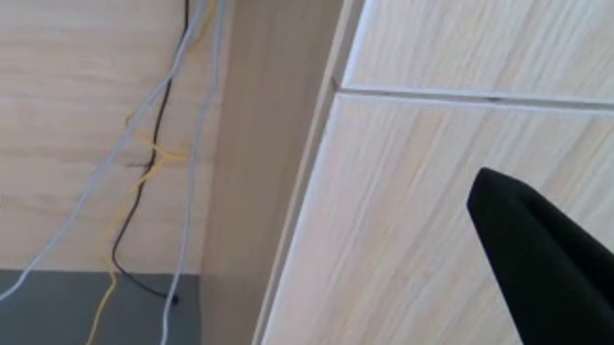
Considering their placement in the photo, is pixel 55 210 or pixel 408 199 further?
pixel 55 210

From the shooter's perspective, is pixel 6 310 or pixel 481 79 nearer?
pixel 481 79

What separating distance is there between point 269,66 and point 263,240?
14.9 cm

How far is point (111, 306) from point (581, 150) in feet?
2.913

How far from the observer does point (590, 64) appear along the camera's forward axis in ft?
1.239

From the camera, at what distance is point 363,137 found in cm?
39.2

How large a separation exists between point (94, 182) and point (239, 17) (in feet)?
1.351

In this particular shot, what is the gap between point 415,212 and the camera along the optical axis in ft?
1.456

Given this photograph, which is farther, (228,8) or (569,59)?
(228,8)

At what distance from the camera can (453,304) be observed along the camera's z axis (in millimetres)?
521

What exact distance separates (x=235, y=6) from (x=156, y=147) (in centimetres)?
26.8

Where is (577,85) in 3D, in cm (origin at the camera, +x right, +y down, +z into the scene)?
(14.4, -4.6, 38.6)

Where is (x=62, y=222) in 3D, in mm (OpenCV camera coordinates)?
(-424, 89, 1059)

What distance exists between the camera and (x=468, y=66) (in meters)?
0.367

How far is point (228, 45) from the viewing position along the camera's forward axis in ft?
2.817

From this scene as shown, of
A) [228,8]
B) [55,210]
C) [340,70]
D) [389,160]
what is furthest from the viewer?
[55,210]

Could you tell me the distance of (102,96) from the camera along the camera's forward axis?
89.9cm

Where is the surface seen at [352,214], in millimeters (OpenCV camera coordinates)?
(29, 31, 439)

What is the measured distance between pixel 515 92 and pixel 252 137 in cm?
28.2

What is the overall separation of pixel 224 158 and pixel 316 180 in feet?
1.473

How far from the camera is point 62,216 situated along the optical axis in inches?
41.46

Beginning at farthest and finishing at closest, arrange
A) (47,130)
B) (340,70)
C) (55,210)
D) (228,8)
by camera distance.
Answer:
(55,210)
(47,130)
(228,8)
(340,70)

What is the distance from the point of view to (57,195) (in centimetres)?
101.6
